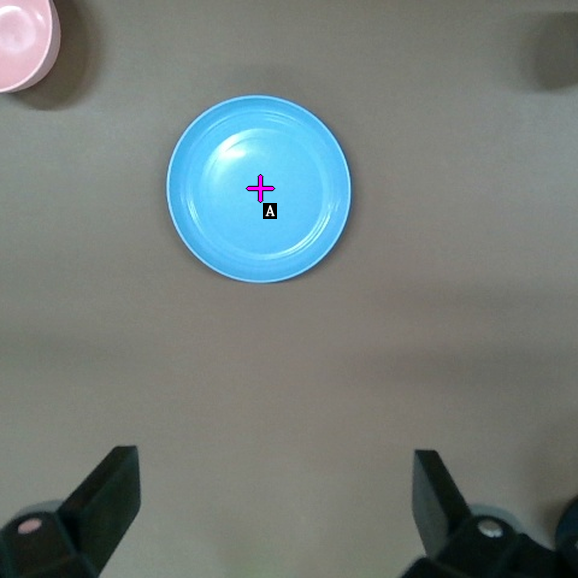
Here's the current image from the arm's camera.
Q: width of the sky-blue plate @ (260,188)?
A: around 201 mm
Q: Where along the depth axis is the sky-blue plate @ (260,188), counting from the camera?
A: around 521 mm
